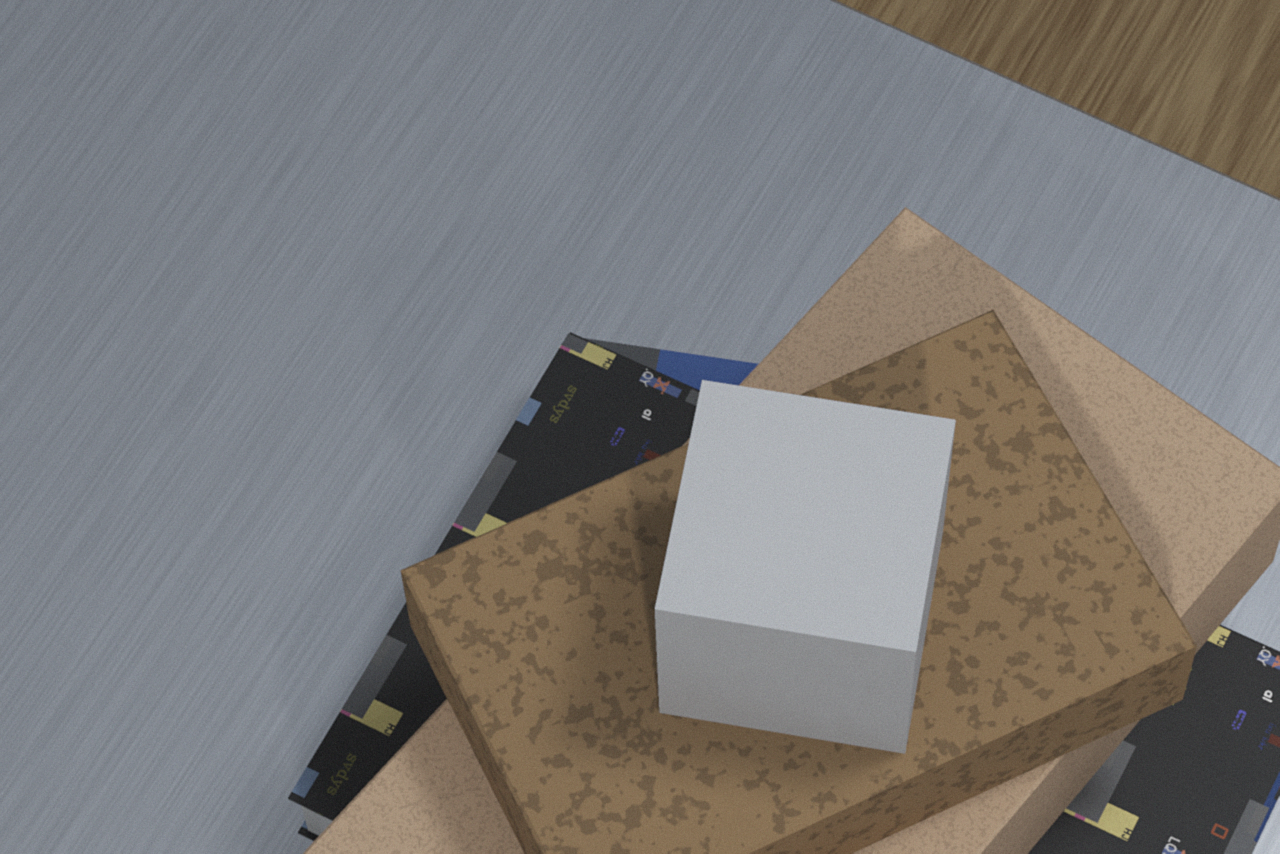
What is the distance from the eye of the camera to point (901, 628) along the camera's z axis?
0.739m

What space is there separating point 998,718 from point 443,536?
195 mm

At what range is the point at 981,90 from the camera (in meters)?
0.989

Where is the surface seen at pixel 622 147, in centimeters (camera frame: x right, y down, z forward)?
(-0.5, -7.3, 98.4)

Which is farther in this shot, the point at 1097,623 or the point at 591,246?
the point at 591,246

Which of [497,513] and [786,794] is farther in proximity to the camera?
[497,513]

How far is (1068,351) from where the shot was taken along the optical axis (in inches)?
33.90

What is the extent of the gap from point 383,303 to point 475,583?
17.6cm

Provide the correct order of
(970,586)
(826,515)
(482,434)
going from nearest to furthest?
(826,515)
(970,586)
(482,434)

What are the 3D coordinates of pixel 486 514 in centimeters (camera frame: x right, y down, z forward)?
(-3.7, 2.1, 89.5)

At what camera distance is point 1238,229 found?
96.8 cm

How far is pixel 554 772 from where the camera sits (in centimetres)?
78.3

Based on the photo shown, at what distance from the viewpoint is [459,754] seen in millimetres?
818

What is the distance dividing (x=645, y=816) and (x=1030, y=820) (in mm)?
100

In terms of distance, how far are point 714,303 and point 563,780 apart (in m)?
0.211

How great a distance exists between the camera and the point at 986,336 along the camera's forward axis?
82.9 centimetres

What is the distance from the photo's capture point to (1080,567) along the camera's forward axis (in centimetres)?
80.2
